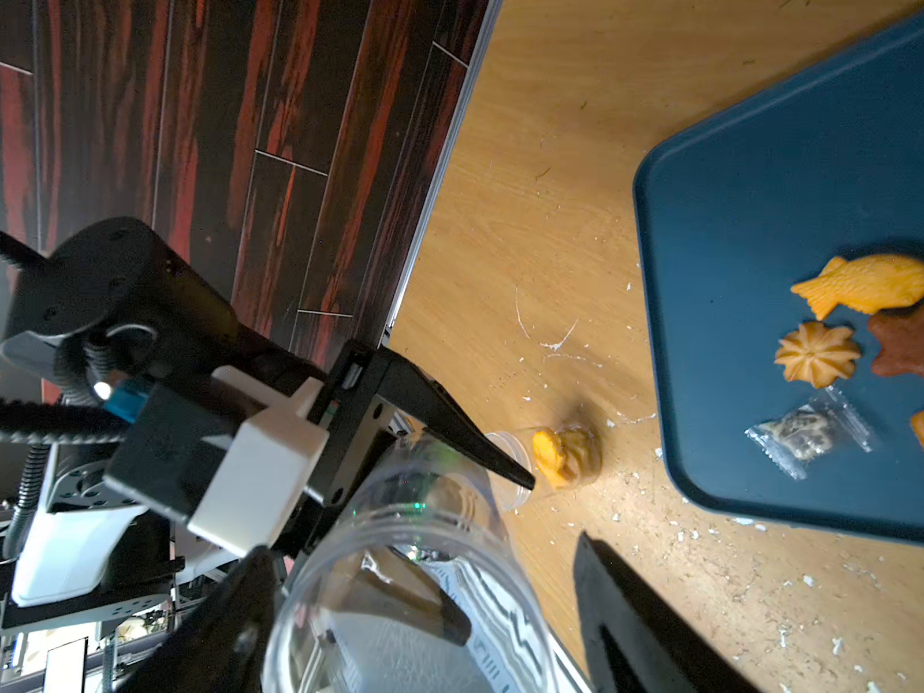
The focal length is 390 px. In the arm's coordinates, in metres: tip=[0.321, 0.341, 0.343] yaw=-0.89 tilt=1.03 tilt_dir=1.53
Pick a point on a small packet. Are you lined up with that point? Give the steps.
Small packet: at (823, 424)
Going straight down, the gripper lands at: (760, 455)
Offset right in the picture ≈ 0.038 m
Offset up in the picture ≈ 0.023 m
Picture right, in the arm's axes = (cos(yaw), sin(yaw)) = (cos(-0.89), sin(-0.89)) = (0.629, -0.777)
Picture up, in the arm's axes = (-sin(yaw), cos(yaw)) = (0.777, 0.629)
Move = offset right · picture right + offset up · picture up = 0.038 · (0.629, -0.777) + 0.023 · (0.777, 0.629) = (0.042, -0.015) m
New position = tip + move = (0.321, 0.341) + (0.042, -0.015) = (0.363, 0.326) m
Distance to move = √(0.042² + (-0.015)²) = 0.045 m
Lined up (within 0.02 m)? 0.045 ≥ 0.02, so no
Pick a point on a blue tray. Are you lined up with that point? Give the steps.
Blue tray: at (826, 169)
Going straight down, the gripper lands at: (760, 455)
Offset right in the picture ≈ 0.056 m
Offset up in the picture ≈ 0.193 m
Picture right, in the arm's axes = (cos(yaw), sin(yaw)) = (cos(-0.89), sin(-0.89)) = (0.629, -0.777)
Picture up, in the arm's axes = (-sin(yaw), cos(yaw)) = (0.777, 0.629)
Move = offset right · picture right + offset up · picture up = 0.056 · (0.629, -0.777) + 0.193 · (0.777, 0.629) = (0.185, 0.078) m
New position = tip + move = (0.321, 0.341) + (0.185, 0.078) = (0.506, 0.419) m
Distance to move = √(0.185² + 0.078²) = 0.201 m
Lined up (within 0.02 m)? 0.201 ≥ 0.02, so no
